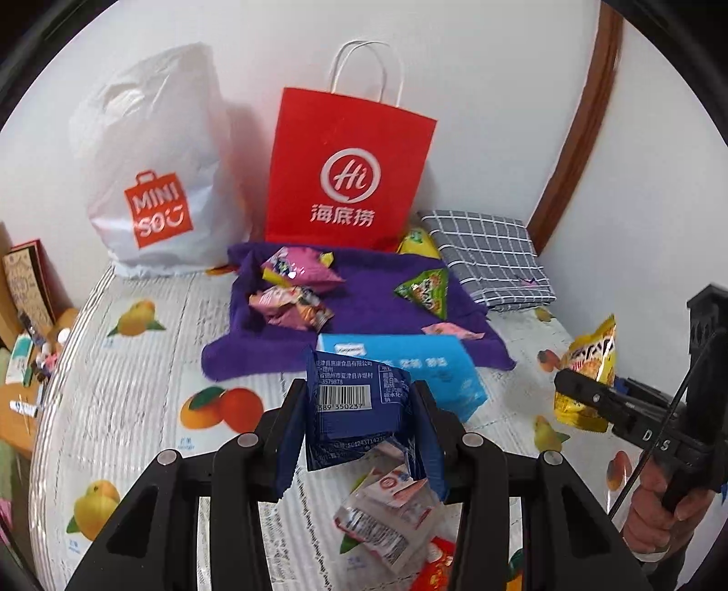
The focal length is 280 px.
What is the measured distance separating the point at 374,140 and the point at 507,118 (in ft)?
1.199

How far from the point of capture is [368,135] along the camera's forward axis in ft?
1.065

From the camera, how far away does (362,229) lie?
428 millimetres

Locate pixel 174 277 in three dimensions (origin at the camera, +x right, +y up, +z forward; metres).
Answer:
(-0.274, 0.057, 0.350)

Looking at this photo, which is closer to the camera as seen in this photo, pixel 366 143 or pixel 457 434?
pixel 457 434

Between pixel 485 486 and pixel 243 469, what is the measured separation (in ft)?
0.200

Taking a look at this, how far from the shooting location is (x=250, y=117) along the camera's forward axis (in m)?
0.339

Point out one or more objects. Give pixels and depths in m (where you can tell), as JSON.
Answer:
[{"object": "bed", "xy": [136, 400], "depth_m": 0.203}, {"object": "blue snack packet", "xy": [355, 409], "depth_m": 0.101}, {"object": "purple towel", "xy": [364, 309], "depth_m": 0.384}, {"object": "red paper bag", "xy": [345, 172], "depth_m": 0.357}, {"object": "blue tissue pack", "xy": [409, 368]}, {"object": "green triangular packet", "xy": [425, 291], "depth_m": 0.395}]

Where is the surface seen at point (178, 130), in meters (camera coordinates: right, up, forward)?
(-0.199, 0.206, 0.211)

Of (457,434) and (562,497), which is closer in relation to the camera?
(562,497)

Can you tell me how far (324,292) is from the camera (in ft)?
1.277

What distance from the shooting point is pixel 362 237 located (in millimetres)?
438

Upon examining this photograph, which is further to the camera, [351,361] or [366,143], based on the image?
[366,143]

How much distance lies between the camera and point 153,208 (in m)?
0.273

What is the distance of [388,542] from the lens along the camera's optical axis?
6.14 inches

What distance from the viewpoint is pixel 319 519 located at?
6.99 inches

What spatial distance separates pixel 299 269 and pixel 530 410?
356mm

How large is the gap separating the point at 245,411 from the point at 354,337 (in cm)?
12.6
